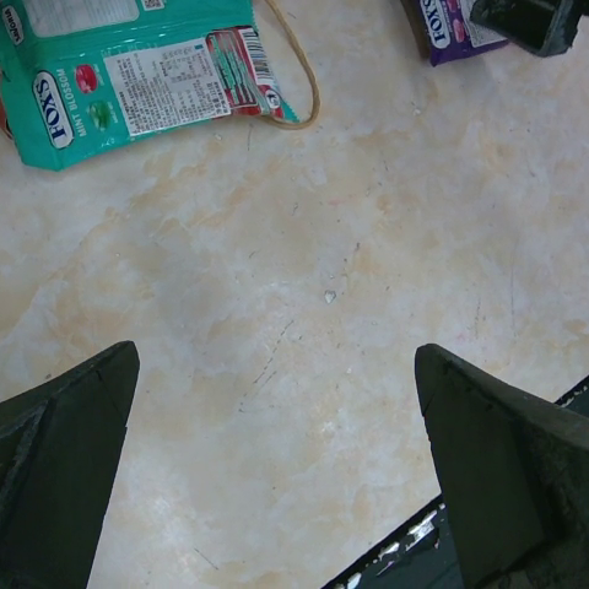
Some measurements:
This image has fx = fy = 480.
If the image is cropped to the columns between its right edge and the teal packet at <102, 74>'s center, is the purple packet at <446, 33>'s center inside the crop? yes
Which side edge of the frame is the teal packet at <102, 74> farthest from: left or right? right
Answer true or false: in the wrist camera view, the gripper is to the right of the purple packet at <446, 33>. false
